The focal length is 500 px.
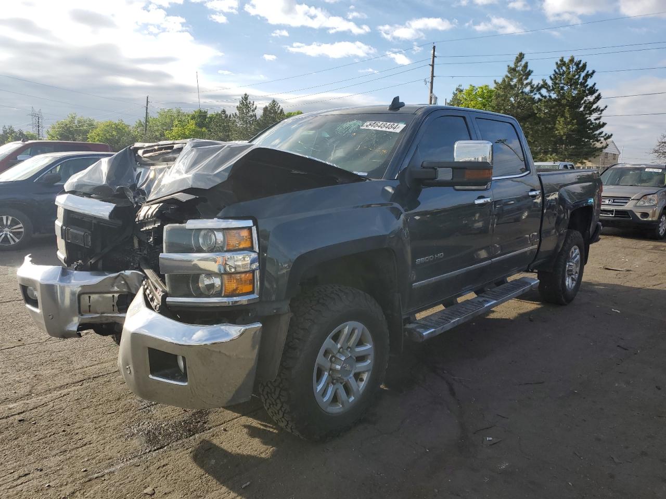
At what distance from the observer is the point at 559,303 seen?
590cm

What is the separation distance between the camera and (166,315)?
246 cm

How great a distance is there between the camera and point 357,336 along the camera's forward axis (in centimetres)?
296

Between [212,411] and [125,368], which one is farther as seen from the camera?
[212,411]

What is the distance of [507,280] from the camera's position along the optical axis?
5594 mm

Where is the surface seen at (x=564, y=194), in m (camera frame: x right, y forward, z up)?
(2.56, 5.54, 0.61)

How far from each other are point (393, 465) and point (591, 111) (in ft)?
170

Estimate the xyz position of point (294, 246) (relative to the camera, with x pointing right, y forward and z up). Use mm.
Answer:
(-195, 2562, 15)

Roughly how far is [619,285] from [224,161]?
6.56m

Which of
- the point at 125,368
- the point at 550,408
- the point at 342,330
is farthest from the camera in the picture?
the point at 550,408

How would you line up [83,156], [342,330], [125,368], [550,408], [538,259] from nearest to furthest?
1. [125,368]
2. [342,330]
3. [550,408]
4. [538,259]
5. [83,156]

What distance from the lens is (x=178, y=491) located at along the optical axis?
8.09 ft

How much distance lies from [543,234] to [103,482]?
4.49m

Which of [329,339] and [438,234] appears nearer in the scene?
[329,339]

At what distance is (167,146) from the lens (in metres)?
3.82

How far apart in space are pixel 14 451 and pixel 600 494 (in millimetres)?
3124

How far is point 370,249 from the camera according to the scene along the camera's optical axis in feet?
9.72

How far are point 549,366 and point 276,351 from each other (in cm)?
270

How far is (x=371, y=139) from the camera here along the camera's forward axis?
12.0 feet

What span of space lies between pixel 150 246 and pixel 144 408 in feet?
3.49

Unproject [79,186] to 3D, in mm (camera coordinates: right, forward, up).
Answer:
(-1776, 3520, 443)

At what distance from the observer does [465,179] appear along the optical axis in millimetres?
3135
